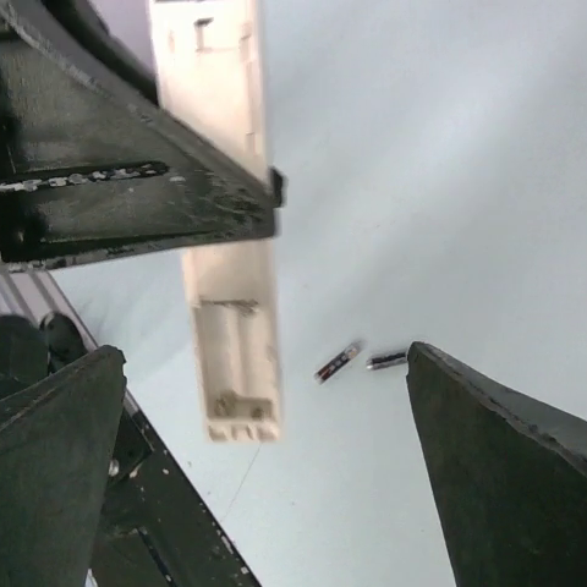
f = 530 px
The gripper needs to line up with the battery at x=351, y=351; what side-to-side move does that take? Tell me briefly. Looks like 2.8in right.
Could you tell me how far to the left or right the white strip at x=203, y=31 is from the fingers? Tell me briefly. Should be 0.6in left.
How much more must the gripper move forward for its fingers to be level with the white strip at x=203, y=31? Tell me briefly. Roughly 2.3in ahead of the tips.
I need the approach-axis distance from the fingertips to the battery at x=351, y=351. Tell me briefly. 6.4in from the fingertips.
